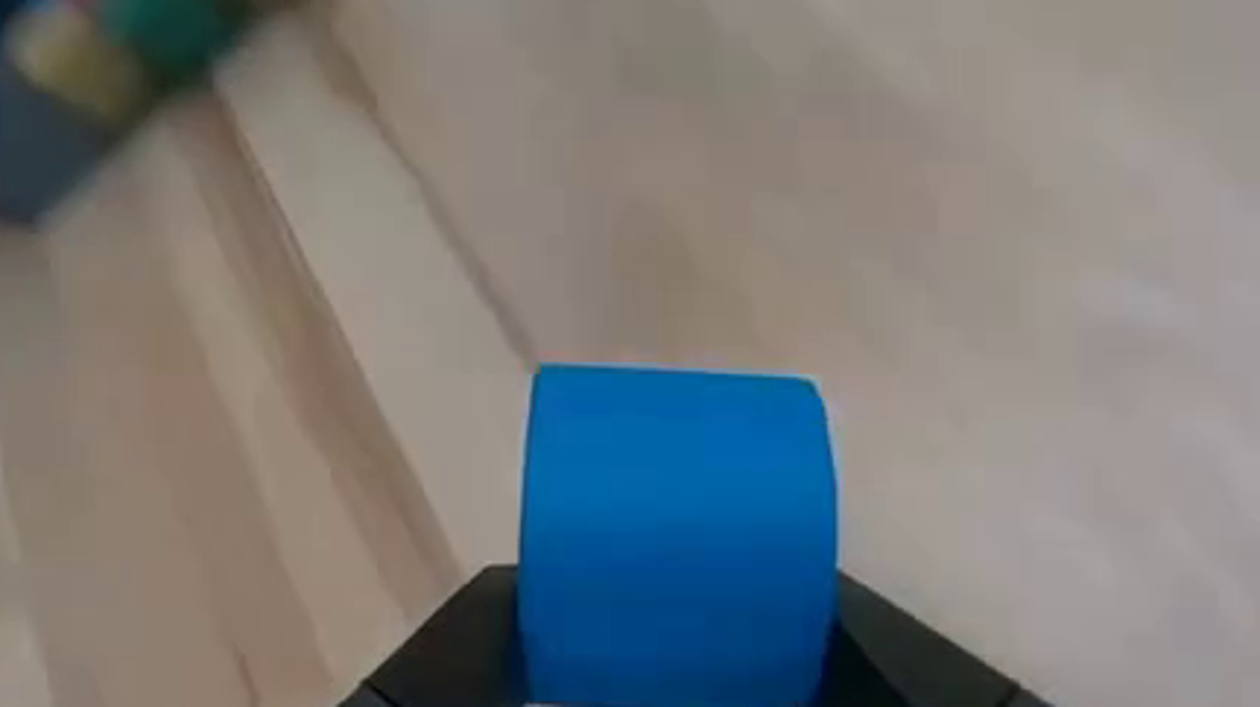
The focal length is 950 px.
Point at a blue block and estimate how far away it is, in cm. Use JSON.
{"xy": [676, 530], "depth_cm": 8.8}
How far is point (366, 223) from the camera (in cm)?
29.8
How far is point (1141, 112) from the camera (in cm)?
20.6
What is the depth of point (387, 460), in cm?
26.5
